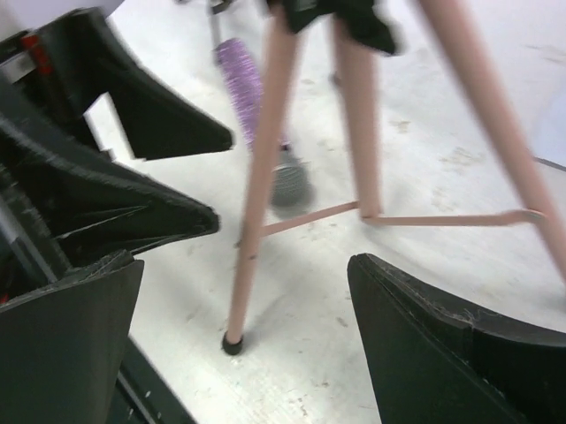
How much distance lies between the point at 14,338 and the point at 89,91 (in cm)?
19.5

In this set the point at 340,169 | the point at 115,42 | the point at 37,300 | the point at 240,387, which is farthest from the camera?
the point at 340,169

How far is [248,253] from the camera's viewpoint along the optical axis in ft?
0.784

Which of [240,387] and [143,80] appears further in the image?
[240,387]

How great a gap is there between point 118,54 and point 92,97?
0.031 m

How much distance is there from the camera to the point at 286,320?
360 millimetres

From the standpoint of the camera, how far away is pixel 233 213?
16.41 inches

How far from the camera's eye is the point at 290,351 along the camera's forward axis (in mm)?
349

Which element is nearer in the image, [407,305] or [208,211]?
[407,305]

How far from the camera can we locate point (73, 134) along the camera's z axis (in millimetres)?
220

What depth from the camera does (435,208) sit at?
1.207 ft

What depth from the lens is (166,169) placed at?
463 millimetres

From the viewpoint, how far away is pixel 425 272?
0.348 m

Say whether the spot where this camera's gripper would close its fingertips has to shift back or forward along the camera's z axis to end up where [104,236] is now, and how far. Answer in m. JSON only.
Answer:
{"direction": "forward", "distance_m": 0.037}

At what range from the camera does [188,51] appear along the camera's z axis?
53.4cm

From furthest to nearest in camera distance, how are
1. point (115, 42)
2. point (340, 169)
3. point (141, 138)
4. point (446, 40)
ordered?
point (340, 169)
point (141, 138)
point (115, 42)
point (446, 40)

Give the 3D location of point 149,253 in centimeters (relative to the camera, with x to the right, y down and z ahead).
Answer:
(-15.2, 4.8, 42.3)

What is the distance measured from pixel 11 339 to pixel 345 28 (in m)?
0.153

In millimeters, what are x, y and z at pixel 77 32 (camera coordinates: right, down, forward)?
(-120, -105, 212)

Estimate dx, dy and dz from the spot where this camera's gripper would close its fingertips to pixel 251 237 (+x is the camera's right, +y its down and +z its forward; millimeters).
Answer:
(-3, -3, 79)

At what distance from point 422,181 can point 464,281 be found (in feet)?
0.328

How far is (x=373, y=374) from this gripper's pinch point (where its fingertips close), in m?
0.061

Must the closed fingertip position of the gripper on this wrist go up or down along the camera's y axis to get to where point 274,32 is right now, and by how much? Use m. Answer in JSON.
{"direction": "up", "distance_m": 0.084}

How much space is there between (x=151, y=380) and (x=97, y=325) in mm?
305

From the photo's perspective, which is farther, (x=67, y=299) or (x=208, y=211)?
(x=208, y=211)

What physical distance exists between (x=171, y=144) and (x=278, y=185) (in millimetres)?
132

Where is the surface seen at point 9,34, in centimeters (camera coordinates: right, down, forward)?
(-13.7, -8.9, 17.9)
